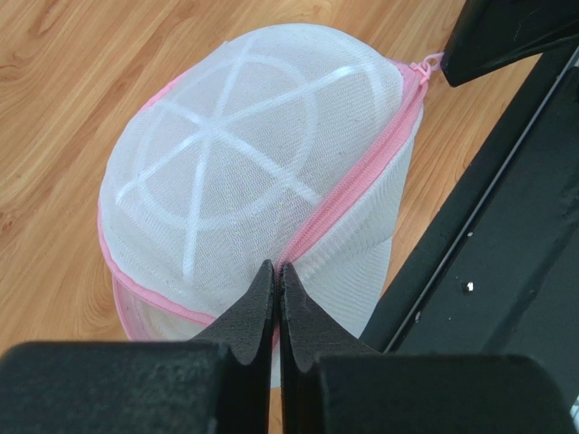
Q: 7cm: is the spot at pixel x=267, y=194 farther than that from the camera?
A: Yes
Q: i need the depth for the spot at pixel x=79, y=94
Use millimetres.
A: Its depth is about 317mm.
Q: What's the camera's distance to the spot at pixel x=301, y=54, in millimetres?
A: Roughly 174mm.
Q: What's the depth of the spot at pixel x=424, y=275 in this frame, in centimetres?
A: It's about 29.0cm away.
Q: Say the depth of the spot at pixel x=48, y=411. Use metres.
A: Estimated at 0.030m.
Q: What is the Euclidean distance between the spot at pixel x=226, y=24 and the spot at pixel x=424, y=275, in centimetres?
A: It comes to 25.5cm.
